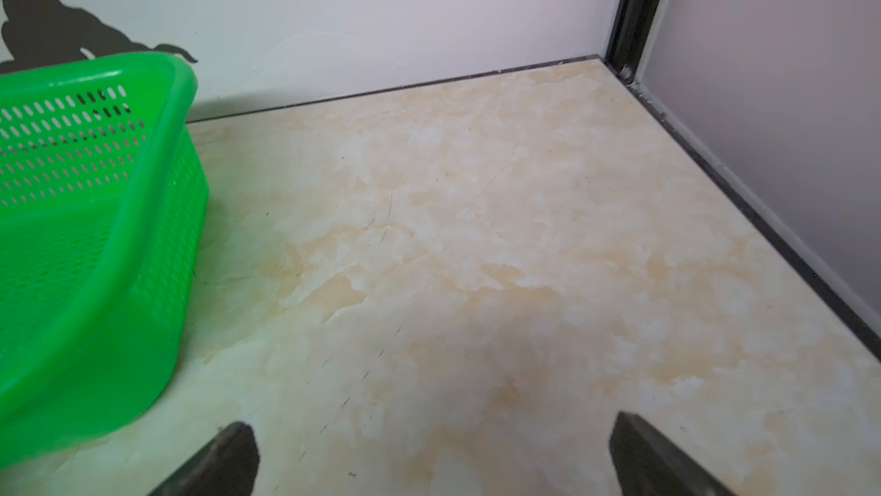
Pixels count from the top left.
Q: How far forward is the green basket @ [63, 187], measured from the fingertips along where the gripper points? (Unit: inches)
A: 8.9 in.
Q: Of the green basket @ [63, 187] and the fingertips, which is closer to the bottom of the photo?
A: The fingertips.
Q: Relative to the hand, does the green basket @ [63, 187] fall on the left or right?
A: Left.
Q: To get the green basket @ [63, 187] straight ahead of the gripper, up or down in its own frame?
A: Down.
